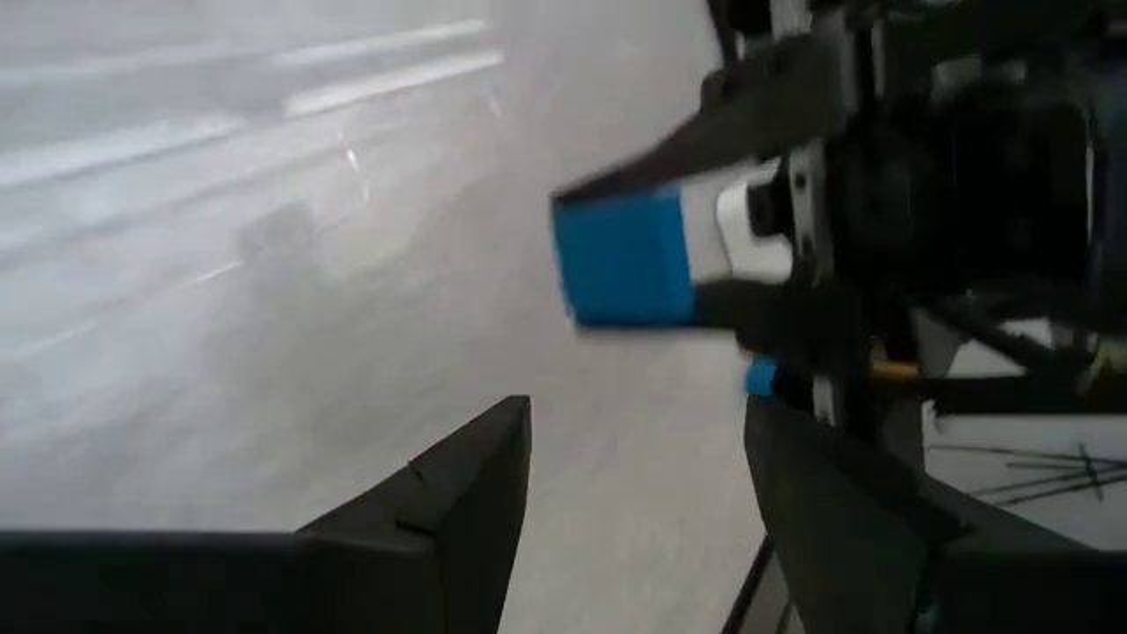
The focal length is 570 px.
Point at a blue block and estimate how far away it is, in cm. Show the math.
Location: (620, 235)
Opposite edges: (561, 273), (687, 255)
Apparent size = sqrt((687 - 561)^2 + (273 - 255)^2) = 127 px
True size ≈ 3.3 cm
Depth = focal length * true size / apparent size = 570 * 3.3 / 127 = 14.8 cm
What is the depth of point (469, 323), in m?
0.300
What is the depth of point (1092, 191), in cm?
11.9
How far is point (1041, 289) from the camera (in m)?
0.134
